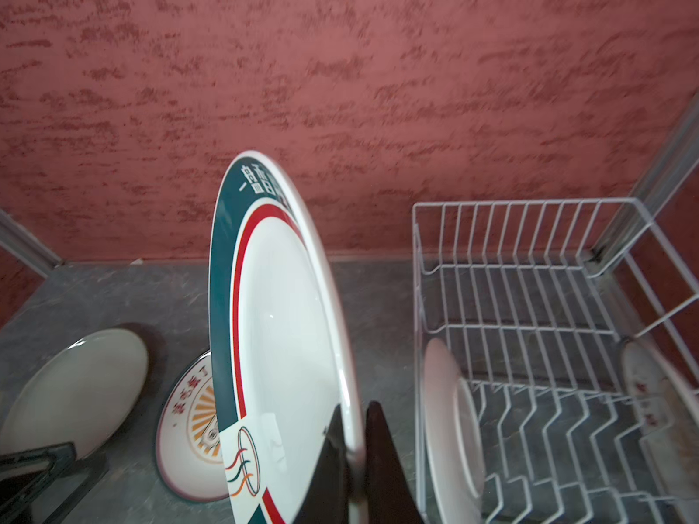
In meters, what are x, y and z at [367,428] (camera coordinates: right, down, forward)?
(0.005, 0.042, 0.081)

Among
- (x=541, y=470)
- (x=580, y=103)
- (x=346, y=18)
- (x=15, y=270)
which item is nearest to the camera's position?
(x=346, y=18)

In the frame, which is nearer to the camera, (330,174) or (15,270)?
(330,174)

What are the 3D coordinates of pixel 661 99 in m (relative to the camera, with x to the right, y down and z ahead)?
(0.399, -0.195, 0.367)

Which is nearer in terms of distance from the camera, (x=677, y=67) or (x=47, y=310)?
(x=677, y=67)

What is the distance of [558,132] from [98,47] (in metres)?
0.613

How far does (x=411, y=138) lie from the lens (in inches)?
16.61

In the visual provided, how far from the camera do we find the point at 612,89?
14.24 inches

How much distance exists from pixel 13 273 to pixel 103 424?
1.528ft

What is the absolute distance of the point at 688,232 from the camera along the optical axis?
0.408 meters

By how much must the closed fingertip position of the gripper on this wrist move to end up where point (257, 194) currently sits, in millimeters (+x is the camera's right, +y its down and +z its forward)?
(-49, -82, 59)

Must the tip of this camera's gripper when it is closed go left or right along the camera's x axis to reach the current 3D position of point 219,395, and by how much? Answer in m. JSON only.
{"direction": "left", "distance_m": 0.096}

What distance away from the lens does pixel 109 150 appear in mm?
475

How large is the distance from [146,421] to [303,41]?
0.542 meters

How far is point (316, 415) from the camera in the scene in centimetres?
14.2

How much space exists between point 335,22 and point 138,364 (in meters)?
0.564

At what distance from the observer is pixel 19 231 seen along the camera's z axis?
636mm

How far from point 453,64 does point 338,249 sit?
1.175ft

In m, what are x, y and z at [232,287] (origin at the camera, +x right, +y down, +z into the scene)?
(-0.082, 0.017, 0.208)

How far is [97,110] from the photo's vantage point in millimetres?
427

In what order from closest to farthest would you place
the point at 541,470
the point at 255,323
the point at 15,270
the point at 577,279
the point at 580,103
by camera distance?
the point at 255,323 → the point at 541,470 → the point at 580,103 → the point at 577,279 → the point at 15,270

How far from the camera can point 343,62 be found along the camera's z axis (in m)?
0.355

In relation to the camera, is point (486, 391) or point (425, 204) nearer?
point (486, 391)

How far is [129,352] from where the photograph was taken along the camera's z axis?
0.518m

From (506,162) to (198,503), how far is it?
609 mm

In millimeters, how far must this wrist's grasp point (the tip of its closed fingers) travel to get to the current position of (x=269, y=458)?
110

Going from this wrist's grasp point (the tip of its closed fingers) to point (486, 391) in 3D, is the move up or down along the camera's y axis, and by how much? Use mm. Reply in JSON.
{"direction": "down", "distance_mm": 116}
